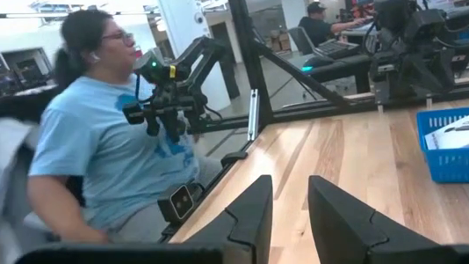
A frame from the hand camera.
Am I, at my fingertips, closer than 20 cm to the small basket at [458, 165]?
no

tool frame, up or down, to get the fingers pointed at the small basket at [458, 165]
down

